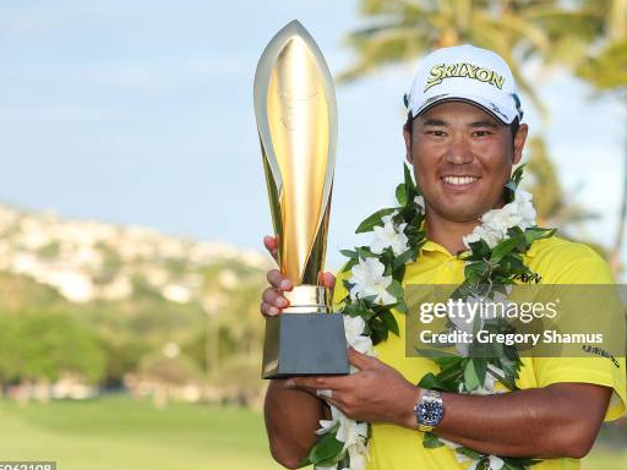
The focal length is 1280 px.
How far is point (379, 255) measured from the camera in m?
3.25

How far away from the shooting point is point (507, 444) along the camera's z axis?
2718mm

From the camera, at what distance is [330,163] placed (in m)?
2.92

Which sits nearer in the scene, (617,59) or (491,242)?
(491,242)

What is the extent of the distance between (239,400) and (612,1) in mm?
49144

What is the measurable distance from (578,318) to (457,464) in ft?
1.45

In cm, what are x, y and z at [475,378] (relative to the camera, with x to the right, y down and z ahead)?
(38, 33, 296)

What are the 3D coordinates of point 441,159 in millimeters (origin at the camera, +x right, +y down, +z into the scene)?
(300, -177, 2989)

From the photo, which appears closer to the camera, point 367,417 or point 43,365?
point 367,417

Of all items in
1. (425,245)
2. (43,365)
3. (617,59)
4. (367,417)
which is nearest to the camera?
(367,417)

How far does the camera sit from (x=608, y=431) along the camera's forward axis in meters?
42.6

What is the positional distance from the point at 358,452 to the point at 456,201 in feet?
2.12

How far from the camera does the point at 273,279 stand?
2.90 meters

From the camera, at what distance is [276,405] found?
3015 millimetres

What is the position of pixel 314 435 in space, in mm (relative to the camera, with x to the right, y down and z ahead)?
(2, 484, 3086)

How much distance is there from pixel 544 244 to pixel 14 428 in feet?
158

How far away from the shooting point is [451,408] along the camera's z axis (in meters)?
2.68

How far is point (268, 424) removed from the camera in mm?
3086

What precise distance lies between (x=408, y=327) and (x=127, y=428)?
51.3m

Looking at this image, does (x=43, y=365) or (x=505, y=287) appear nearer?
(x=505, y=287)

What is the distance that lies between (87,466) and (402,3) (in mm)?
14461

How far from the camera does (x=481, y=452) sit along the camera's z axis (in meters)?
2.79

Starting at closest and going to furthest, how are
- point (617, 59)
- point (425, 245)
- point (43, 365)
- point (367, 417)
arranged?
1. point (367, 417)
2. point (425, 245)
3. point (617, 59)
4. point (43, 365)
